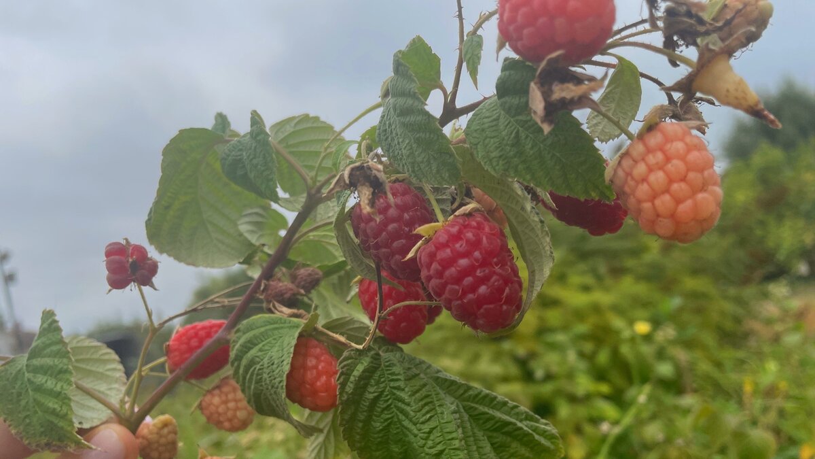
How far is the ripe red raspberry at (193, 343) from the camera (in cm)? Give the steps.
Endpoints: (165, 349), (229, 349)
Real size ≈ 2.1 cm
Size in pixels = 229 - 165 = 64 px
Focal length ≈ 500 px
Distance from the camera = focal length × real size / size in pixels = 500 × 2.1 / 64 = 16.4 cm
